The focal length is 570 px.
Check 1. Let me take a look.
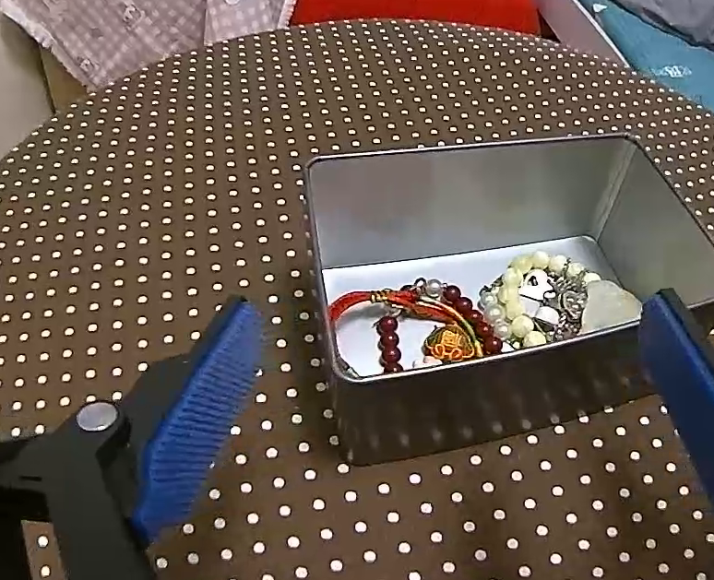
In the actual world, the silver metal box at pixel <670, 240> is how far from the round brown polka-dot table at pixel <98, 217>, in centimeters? 27 centimeters
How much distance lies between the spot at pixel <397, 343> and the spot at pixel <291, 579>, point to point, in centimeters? 11 centimeters
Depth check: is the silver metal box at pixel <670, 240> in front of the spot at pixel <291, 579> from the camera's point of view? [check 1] no
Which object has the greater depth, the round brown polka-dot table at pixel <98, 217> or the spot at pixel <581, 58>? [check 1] the spot at pixel <581, 58>
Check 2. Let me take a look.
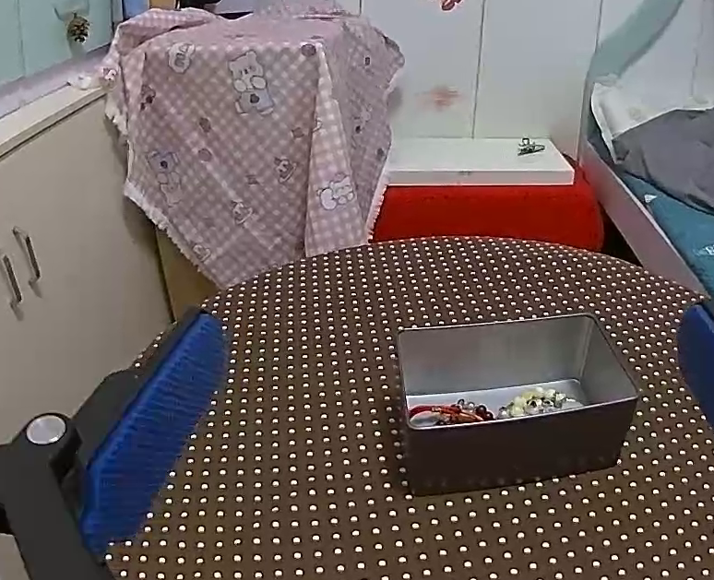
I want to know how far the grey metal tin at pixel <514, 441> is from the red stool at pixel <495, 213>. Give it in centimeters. 136 centimeters
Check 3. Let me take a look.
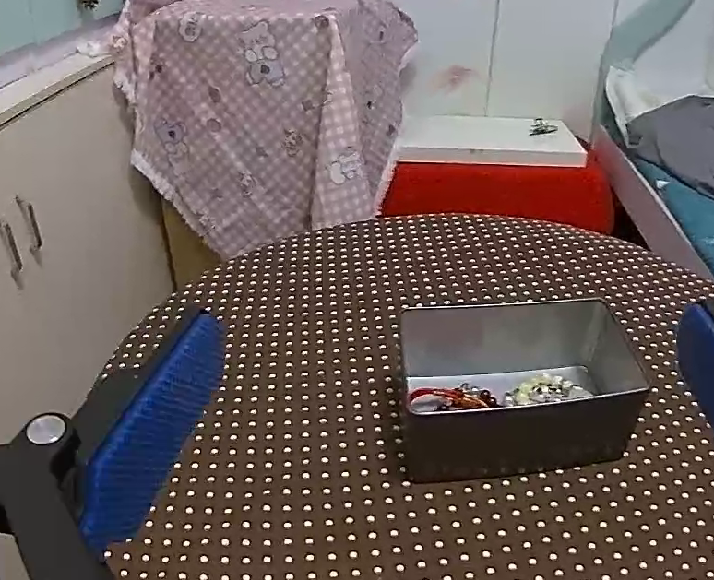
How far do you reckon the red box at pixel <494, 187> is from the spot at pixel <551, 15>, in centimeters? 61 centimeters
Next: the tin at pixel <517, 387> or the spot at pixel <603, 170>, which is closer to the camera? the tin at pixel <517, 387>
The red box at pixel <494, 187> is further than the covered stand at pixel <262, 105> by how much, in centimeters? 46 centimeters
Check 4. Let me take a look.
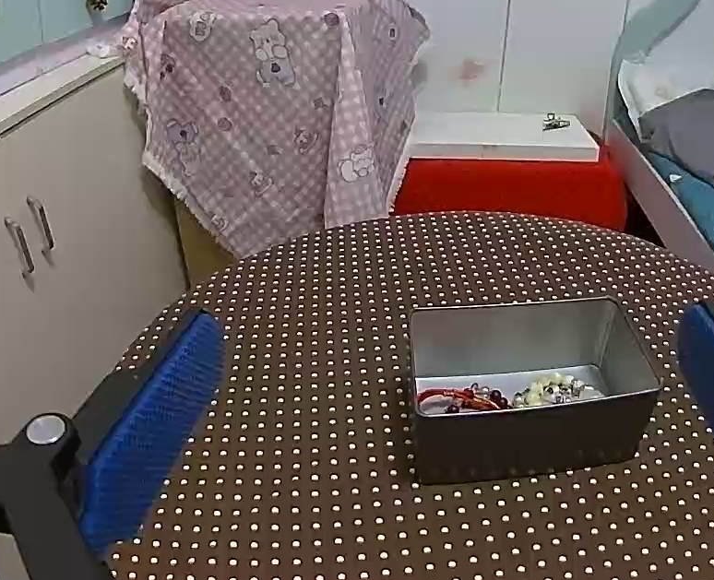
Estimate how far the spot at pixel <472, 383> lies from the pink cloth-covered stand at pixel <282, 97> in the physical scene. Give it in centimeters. 86 centimeters
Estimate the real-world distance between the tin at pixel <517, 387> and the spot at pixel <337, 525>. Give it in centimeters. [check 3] 17 centimeters
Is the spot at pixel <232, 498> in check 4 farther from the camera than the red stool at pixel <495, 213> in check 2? no
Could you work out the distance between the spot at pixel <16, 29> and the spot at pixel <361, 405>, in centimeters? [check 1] 110 centimeters
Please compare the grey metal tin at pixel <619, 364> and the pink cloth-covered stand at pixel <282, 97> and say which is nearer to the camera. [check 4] the grey metal tin
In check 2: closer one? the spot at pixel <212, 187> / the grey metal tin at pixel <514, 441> the grey metal tin at pixel <514, 441>
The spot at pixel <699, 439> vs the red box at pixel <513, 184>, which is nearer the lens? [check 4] the spot at pixel <699, 439>
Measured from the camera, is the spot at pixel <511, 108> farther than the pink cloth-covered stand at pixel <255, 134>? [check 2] yes
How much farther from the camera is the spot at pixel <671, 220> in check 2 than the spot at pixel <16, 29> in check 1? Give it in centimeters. 33 centimeters
